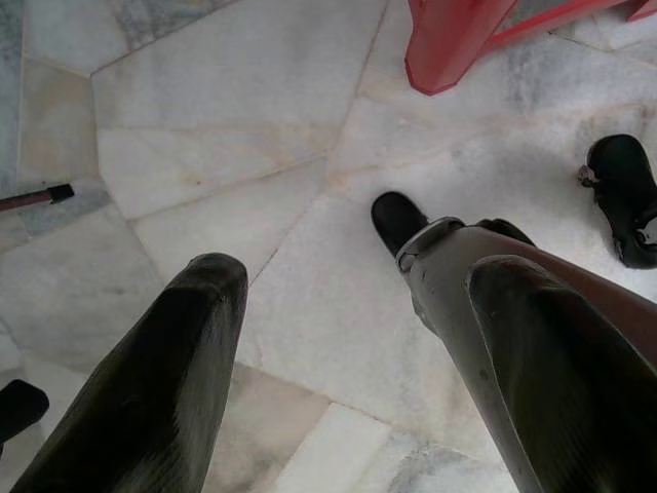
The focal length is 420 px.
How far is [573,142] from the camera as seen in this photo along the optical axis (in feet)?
1.967

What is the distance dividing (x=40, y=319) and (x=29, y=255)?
0.381ft

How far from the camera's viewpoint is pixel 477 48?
1.499ft

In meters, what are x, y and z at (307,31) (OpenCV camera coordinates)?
(-0.040, -0.316, 0.609)

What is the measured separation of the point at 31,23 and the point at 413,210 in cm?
66.3

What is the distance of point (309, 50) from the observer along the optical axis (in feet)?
2.013

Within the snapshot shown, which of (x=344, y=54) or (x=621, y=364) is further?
(x=344, y=54)

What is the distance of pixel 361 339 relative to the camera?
66.9cm

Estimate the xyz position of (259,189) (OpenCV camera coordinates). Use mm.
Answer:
(-119, -88, 651)

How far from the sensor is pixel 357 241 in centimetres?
65.0

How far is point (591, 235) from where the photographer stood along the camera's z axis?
617 mm

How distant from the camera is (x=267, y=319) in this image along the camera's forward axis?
0.679 metres

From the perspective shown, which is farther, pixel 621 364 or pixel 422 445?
pixel 422 445

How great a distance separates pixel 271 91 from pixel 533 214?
1.431 feet

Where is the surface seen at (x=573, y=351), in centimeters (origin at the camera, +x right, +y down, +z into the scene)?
(3.8, 1.7, 6.5)

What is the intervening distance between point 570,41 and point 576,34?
0.039ft

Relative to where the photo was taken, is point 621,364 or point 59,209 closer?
point 621,364

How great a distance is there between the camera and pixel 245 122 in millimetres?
638

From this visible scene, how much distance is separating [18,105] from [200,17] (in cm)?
33.5

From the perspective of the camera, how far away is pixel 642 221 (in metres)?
0.561

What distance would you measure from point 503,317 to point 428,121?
571mm
